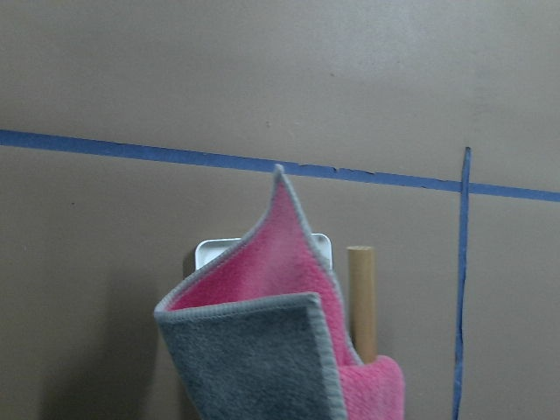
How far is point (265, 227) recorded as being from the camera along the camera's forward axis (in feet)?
0.708

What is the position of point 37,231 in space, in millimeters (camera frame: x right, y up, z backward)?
(-158, -12, -264)

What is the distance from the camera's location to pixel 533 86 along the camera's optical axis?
411 mm

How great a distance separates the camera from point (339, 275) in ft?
1.104

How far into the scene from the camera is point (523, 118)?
40.5cm

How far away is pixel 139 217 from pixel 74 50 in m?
0.120

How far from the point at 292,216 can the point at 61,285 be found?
168mm

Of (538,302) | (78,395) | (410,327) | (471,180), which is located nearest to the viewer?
(78,395)

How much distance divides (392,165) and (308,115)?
87 mm

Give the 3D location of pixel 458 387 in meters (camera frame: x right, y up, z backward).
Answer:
(0.164, -0.161, -0.374)

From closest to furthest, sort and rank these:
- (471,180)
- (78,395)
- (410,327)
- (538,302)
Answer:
(78,395)
(410,327)
(471,180)
(538,302)

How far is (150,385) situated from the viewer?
11.20 inches

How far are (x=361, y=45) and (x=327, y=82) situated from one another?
0.158ft

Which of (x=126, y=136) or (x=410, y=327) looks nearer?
(x=126, y=136)

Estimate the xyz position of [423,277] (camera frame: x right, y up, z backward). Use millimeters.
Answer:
(127, -58, -363)

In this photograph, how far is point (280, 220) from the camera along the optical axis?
21.3 cm

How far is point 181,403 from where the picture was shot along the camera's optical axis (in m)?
0.291

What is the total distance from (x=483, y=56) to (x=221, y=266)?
13.19 inches

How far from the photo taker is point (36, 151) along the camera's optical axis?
26.5 cm

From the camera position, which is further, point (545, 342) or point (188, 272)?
point (545, 342)

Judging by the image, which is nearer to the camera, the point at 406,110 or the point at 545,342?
the point at 406,110

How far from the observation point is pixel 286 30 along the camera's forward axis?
1.062ft

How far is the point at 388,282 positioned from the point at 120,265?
0.217 metres
